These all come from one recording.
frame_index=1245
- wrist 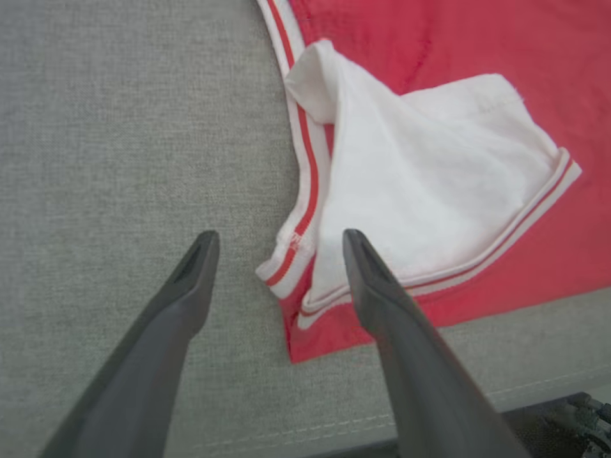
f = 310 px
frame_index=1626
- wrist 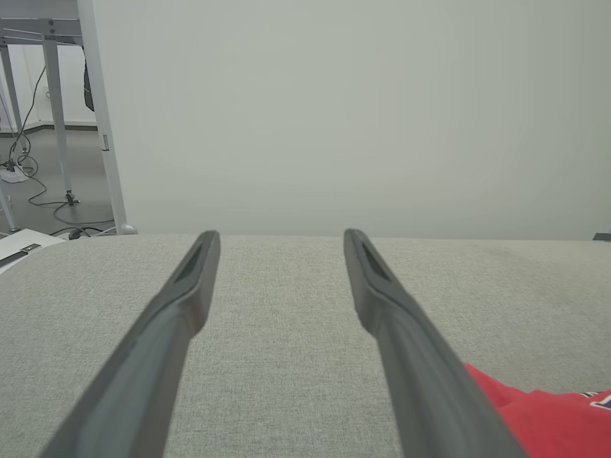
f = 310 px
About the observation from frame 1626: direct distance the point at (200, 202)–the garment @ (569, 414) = 60.4 centimetres
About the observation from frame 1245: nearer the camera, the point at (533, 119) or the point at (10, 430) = the point at (10, 430)
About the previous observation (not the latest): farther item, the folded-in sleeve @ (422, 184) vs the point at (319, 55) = the folded-in sleeve @ (422, 184)
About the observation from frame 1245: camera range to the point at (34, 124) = 10.7 centimetres
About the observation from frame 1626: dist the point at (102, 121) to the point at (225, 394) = 56.4 centimetres
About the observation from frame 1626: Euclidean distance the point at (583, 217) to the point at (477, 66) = 43.0 centimetres
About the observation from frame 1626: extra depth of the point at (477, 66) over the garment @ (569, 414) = 37.0 centimetres
